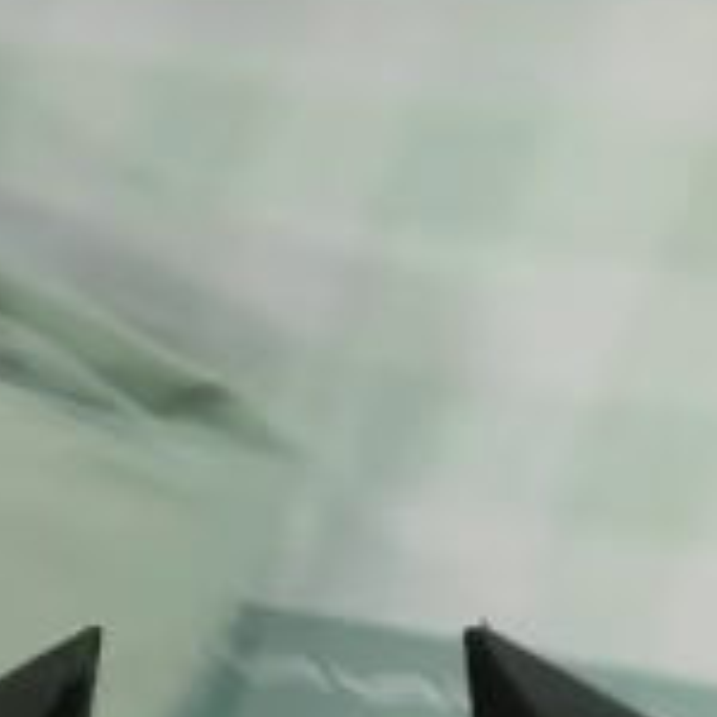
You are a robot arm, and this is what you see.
Say the depth of the spot at pixel (x=97, y=255).

313 millimeters

Work out how far the spot at pixel (x=203, y=652) is from the camera's viewpoint.

311 millimeters

What is the depth value of the spot at pixel (x=298, y=547)?

306 millimeters

